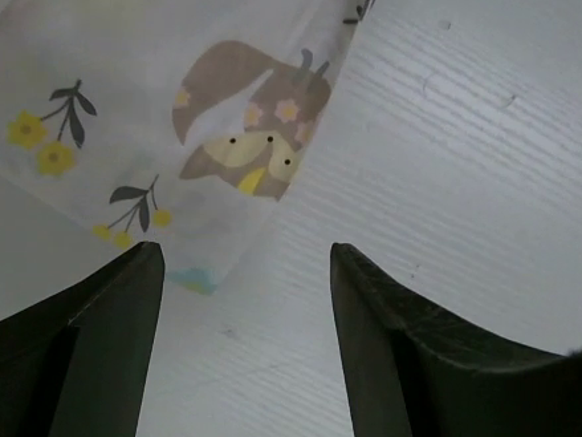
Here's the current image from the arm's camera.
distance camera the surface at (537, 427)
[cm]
4.5cm.

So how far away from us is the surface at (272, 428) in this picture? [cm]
23.5cm.

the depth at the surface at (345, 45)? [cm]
19.4cm.

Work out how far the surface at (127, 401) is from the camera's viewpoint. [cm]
11.4cm.

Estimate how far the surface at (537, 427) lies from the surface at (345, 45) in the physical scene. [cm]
17.0cm.

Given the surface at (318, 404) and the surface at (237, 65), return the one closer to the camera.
The surface at (237, 65).

